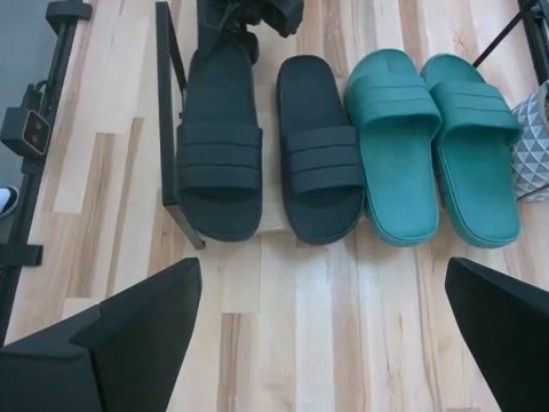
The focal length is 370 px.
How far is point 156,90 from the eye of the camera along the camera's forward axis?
1.718ft

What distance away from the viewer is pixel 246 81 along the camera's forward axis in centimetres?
45.7

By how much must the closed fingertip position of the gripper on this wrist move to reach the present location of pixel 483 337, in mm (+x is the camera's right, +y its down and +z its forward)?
(36, 12, -21)

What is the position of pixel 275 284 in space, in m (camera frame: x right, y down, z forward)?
(0.001, 0.095, 0.454)

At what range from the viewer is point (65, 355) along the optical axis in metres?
0.056

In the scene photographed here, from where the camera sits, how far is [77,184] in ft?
1.549

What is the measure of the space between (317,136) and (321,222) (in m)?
0.093

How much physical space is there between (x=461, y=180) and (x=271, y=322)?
0.937 ft

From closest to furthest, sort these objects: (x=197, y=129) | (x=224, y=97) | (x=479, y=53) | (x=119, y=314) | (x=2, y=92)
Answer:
1. (x=119, y=314)
2. (x=197, y=129)
3. (x=224, y=97)
4. (x=479, y=53)
5. (x=2, y=92)

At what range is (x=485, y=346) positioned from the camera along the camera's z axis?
8.6cm

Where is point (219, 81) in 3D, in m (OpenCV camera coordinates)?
(-0.066, -0.149, 0.451)

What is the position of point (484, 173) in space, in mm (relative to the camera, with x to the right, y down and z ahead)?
(260, -41, 449)

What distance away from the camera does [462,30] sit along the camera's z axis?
1.998ft

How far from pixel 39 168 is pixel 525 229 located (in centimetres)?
65.1

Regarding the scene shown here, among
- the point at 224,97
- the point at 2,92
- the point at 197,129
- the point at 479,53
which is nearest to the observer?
the point at 197,129

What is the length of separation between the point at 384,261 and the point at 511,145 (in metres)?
0.219

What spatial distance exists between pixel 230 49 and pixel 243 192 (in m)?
0.192

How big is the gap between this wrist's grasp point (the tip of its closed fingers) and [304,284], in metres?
0.357

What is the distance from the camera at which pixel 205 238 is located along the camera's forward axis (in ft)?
1.522

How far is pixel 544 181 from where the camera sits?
0.452 meters

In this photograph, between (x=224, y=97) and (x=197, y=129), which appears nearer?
(x=197, y=129)

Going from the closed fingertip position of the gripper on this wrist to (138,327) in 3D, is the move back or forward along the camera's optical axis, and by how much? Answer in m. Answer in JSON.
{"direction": "back", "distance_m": 0.036}

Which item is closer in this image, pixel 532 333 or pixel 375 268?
pixel 532 333

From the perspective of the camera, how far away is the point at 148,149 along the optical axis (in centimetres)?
49.5

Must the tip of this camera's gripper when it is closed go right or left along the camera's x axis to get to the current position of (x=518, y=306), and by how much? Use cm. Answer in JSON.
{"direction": "right", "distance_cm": 3.6}

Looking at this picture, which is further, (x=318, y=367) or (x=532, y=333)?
(x=318, y=367)

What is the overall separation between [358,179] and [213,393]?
0.938ft
